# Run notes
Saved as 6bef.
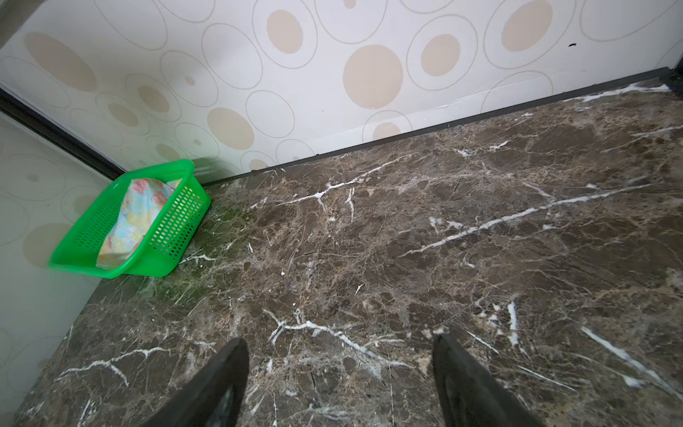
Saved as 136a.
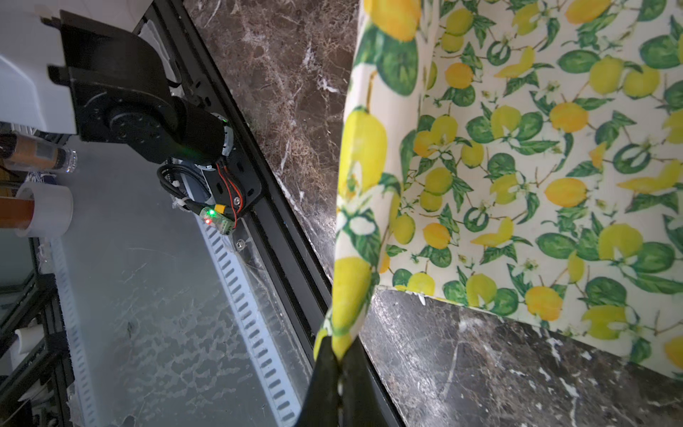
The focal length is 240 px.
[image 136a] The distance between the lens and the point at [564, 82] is 18.3 centimeters.
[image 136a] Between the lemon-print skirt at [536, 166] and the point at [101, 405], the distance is 65.3 centimeters.
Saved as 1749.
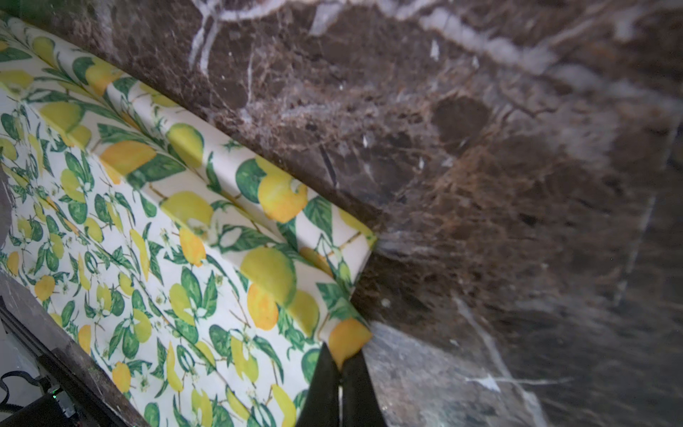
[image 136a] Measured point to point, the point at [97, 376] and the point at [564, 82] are 69.8 centimeters apart.
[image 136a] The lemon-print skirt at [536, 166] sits 18.6 centimeters from the camera.
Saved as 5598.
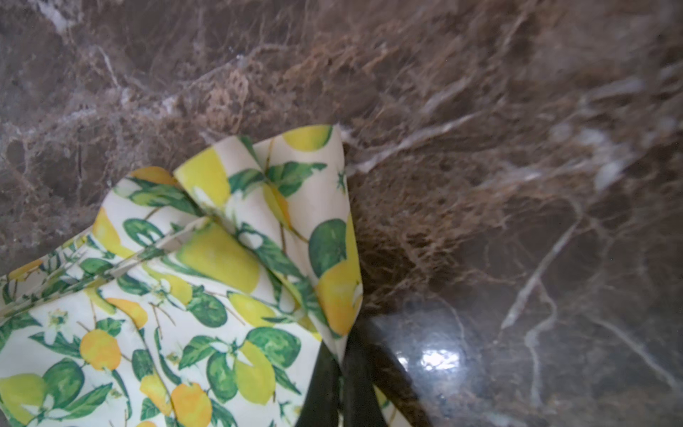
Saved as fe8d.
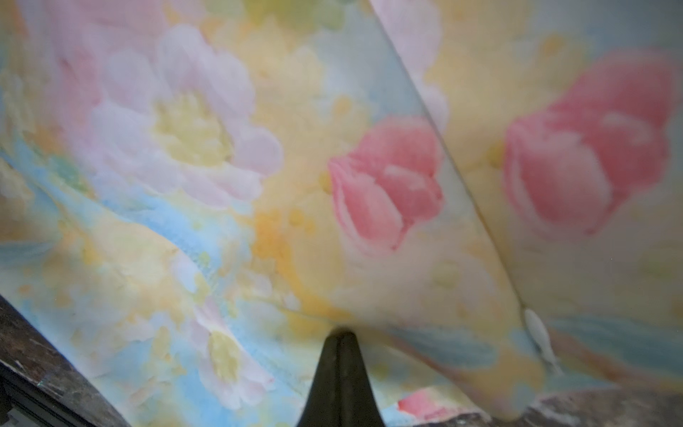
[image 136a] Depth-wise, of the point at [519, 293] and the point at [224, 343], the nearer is the point at [519, 293].
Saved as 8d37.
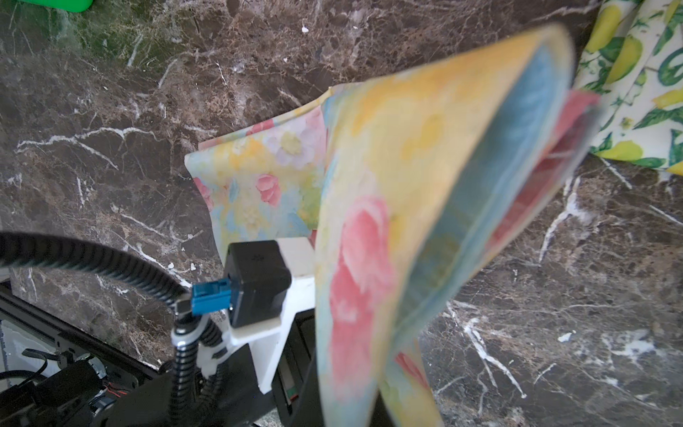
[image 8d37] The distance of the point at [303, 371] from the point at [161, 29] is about 36.7 centimeters.
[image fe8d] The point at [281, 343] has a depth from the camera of 10.2 centimeters.
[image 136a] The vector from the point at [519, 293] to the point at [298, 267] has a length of 20.2 centimeters.
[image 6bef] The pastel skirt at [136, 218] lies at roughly 55.1 centimeters from the camera.
